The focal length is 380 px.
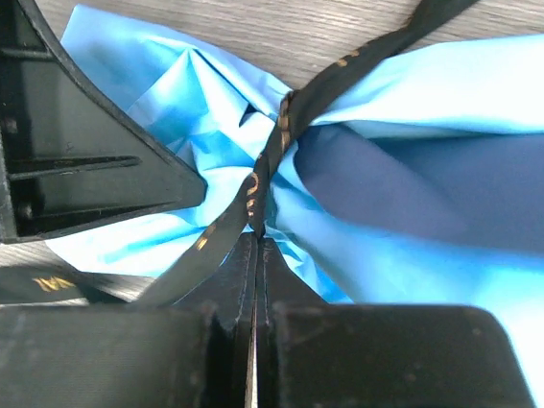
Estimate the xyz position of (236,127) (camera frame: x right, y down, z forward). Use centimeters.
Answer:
(-1.5, -3.1, 15.3)

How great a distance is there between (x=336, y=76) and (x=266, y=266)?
0.09 meters

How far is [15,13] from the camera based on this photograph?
4.33 inches

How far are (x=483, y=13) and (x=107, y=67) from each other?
18.0 cm

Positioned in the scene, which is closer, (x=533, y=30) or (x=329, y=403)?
(x=329, y=403)

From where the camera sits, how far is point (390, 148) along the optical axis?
5.98 inches

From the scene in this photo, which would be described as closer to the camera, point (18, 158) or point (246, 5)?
point (18, 158)

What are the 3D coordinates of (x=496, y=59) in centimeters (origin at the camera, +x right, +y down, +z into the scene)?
(8.3, -5.4, 14.0)

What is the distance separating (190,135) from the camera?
7.04 inches

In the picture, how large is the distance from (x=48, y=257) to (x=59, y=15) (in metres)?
0.15

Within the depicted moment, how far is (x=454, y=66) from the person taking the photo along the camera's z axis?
0.14m

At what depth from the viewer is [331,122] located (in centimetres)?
14.8

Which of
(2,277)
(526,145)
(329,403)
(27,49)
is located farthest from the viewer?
(2,277)

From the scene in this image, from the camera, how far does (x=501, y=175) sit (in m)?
0.13

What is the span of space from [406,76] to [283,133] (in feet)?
0.17

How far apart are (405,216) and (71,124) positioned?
119mm

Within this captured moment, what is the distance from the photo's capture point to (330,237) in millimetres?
148

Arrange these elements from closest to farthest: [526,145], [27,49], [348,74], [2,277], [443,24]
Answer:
[27,49] < [526,145] < [348,74] < [443,24] < [2,277]

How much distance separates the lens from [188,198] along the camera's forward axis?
16.7 cm

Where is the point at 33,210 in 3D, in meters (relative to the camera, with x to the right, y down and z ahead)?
(-0.085, 0.002, 0.131)

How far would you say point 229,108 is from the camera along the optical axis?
0.15 m

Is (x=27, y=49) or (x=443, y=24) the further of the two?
(x=443, y=24)

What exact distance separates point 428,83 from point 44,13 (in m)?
0.22
